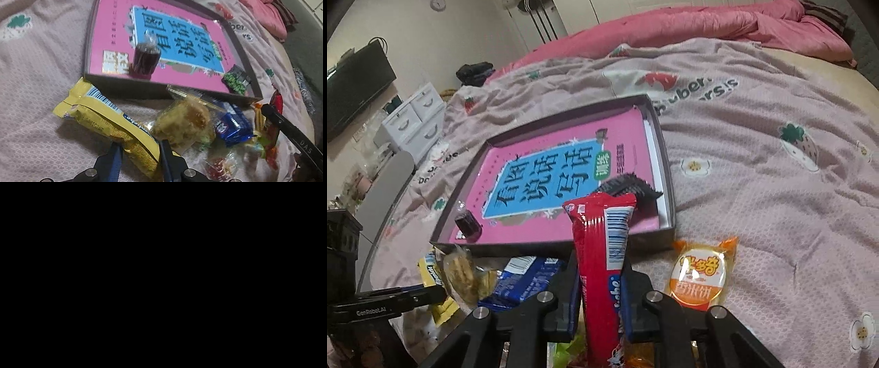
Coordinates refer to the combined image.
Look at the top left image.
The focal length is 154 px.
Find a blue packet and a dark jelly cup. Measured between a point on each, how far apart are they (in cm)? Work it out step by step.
Blue packet: at (233, 125), depth ≈ 15.5 cm
Dark jelly cup: at (145, 58), depth ≈ 14.9 cm
Difference in the image plane ≈ 12.4 cm
Depth difference = 15.5 - 14.9 = 0.6 cm
Distance = sqrt(difference in the image plane^2 + depth difference^2) = sqrt(12.4^2 + 0.6^2) = 12.4 cm
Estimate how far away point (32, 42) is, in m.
0.13
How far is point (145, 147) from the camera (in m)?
0.10
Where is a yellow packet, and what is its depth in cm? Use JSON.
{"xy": [106, 117], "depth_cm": 10.0}
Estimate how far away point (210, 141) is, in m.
0.16
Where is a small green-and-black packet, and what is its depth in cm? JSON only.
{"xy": [236, 79], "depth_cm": 22.2}
